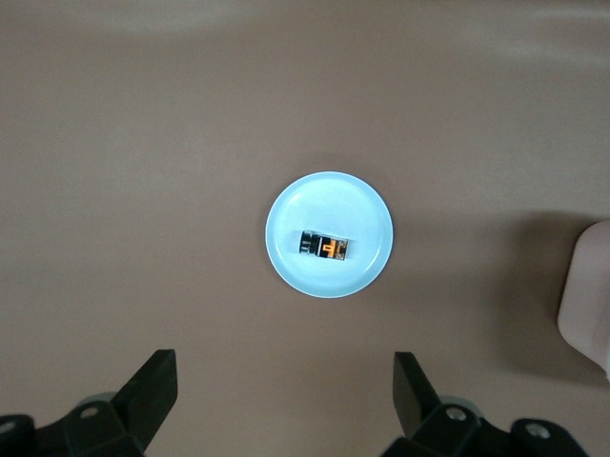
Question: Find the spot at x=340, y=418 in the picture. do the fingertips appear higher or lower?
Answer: higher

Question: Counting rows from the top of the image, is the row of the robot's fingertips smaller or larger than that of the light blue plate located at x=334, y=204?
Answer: larger

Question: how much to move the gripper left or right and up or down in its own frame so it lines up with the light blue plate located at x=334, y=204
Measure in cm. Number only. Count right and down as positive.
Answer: [4.8, -7.0]

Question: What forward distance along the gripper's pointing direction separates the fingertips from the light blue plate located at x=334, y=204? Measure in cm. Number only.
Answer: 39.4

